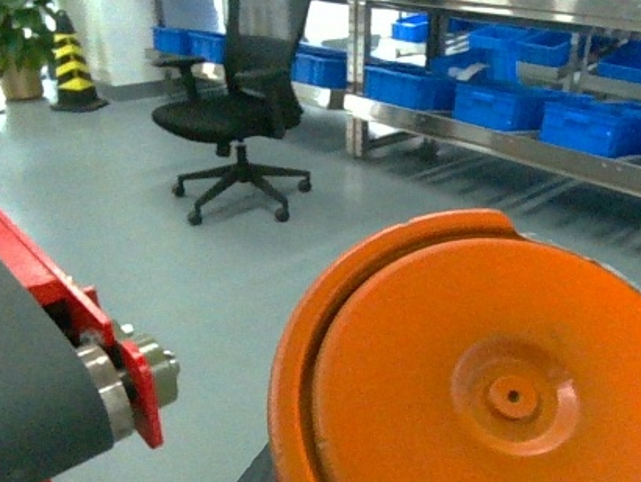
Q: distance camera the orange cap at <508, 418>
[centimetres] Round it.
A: 6cm
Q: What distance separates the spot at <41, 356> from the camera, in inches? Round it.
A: 20in
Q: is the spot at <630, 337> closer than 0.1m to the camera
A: Yep
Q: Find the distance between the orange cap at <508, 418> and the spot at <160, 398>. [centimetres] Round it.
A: 50cm
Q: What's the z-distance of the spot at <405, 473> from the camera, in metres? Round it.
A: 0.06m
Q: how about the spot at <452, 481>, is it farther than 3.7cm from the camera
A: Yep
